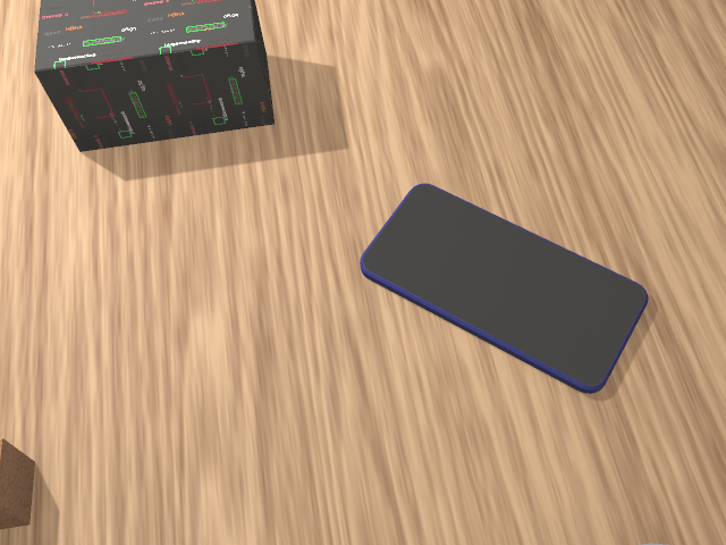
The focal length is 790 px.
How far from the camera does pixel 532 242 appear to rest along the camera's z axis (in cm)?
46.7

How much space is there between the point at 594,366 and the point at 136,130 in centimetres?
32.2

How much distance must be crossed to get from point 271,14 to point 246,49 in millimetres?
128

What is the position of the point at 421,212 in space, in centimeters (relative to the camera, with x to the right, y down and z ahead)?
(3.6, -3.6, 48.2)

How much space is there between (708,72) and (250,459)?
1.302ft

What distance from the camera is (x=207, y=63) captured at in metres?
0.481

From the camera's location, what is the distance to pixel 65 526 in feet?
1.337

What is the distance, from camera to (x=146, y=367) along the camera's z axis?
0.450 metres

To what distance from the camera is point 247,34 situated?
0.474 m

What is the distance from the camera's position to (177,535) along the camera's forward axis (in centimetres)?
40.2

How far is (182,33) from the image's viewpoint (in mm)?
478

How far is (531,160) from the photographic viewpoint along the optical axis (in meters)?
0.508

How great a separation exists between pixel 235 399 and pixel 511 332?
156mm

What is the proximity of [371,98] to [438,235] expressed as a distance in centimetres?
12.5

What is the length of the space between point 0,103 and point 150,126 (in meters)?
0.121

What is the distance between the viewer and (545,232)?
48.0 centimetres

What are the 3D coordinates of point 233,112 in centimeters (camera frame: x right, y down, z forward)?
(-8.4, -10.4, 52.0)

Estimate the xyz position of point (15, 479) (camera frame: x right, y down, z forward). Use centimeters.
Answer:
(-17.2, 10.2, 39.9)
